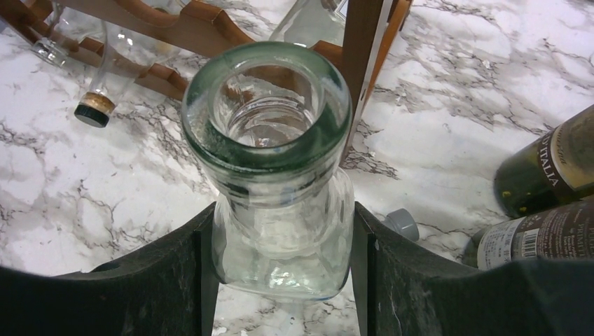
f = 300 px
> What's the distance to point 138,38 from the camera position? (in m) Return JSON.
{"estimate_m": 0.314}
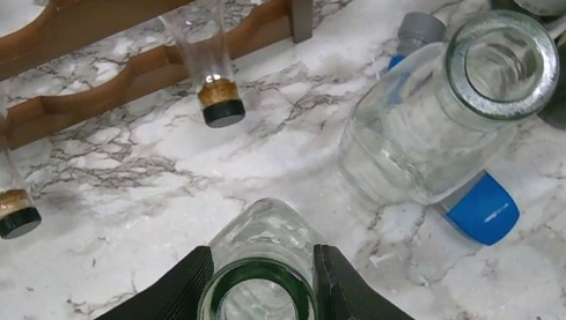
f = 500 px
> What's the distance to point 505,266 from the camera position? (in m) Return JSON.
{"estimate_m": 0.370}
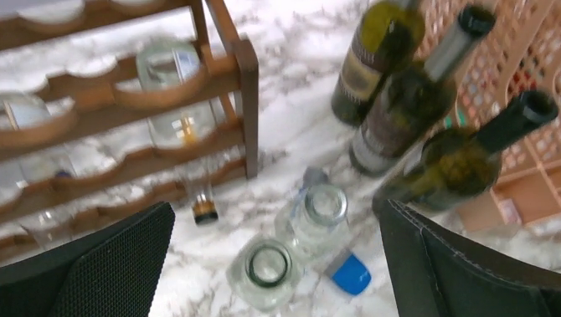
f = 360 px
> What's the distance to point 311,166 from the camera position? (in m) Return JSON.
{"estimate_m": 0.529}
